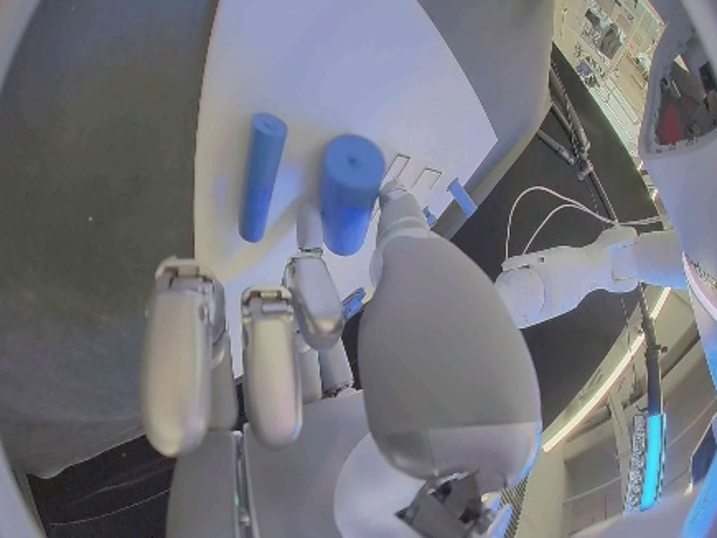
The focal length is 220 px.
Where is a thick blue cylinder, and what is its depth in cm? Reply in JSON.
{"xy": [267, 132], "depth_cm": 7.2}
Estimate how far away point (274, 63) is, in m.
0.066
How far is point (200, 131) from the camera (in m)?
0.065
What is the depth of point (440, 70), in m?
0.118
